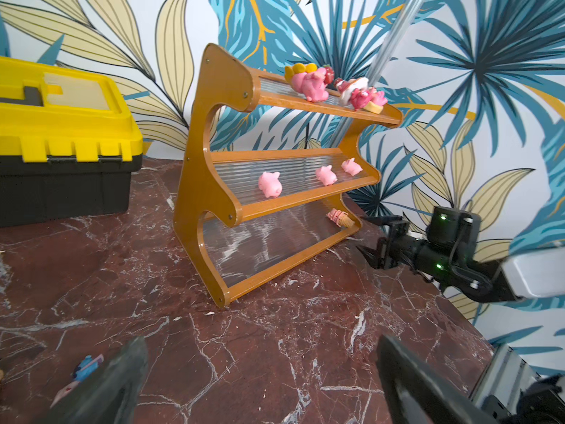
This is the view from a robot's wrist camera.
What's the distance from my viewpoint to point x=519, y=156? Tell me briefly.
Point x=519, y=156 is at a depth of 61.3 centimetres.

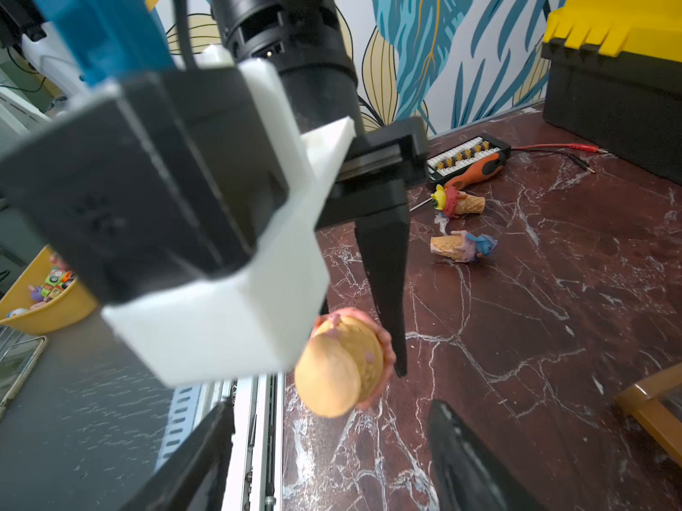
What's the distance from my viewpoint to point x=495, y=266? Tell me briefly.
Point x=495, y=266 is at a depth of 36.7 centimetres.

